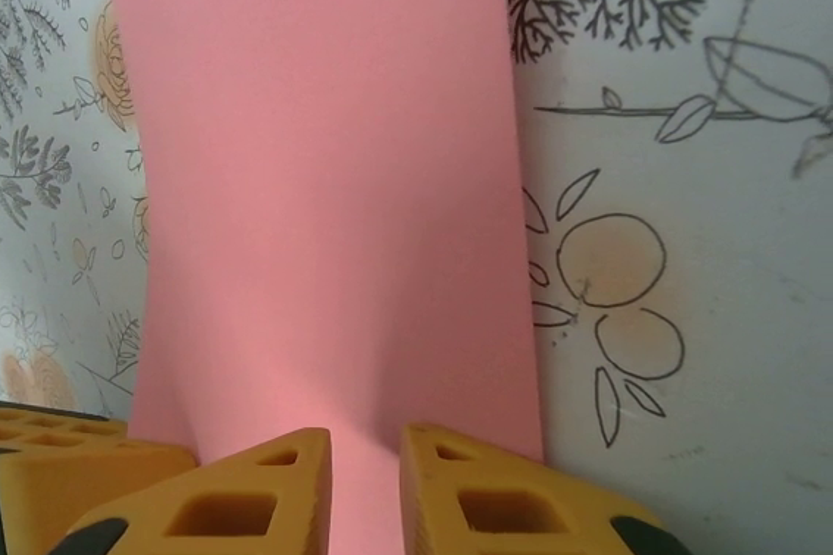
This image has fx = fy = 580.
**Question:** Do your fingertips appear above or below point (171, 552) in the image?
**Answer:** above

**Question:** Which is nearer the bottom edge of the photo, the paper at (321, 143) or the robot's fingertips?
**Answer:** the robot's fingertips

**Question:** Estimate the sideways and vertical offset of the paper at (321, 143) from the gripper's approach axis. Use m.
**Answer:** left: 0.01 m and up: 0.05 m

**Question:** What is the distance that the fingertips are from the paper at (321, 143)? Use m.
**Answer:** 0.05 m

